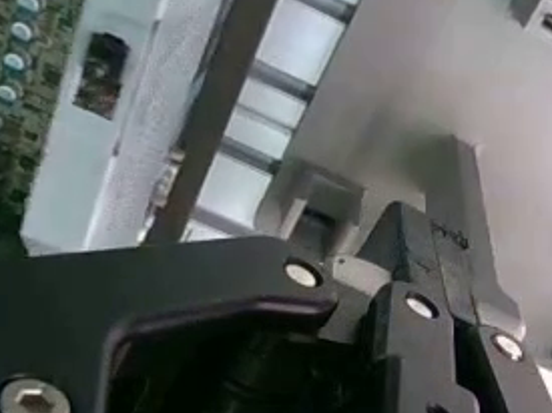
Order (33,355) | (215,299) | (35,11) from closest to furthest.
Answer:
(33,355), (215,299), (35,11)

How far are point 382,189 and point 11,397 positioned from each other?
310 millimetres

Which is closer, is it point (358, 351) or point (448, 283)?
point (358, 351)

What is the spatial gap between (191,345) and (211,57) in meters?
0.255

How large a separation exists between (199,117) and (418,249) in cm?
22.1

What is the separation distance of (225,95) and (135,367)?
26.5cm

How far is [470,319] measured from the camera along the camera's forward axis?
0.131 m

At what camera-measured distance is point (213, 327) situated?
0.100 metres

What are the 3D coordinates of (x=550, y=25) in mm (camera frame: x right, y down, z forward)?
(108, -71, 311)

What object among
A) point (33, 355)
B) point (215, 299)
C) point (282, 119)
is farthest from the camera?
point (282, 119)

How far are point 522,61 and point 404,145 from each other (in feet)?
0.207

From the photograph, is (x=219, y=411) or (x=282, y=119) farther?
(x=282, y=119)

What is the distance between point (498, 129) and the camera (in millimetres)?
353

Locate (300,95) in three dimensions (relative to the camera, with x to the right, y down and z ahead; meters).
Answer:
(0.012, -0.050, 0.366)

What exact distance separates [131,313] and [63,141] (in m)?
0.119

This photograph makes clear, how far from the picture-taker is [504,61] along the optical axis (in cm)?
34.0

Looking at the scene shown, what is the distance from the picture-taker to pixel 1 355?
0.078 meters

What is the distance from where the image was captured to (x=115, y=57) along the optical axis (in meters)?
0.191

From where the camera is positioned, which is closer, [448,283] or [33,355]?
[33,355]

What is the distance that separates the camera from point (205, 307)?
99mm

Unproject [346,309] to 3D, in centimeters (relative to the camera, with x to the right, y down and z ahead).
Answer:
(1.1, 1.6, 12.2)

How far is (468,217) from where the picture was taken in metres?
0.289

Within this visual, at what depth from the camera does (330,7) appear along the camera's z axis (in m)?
0.346
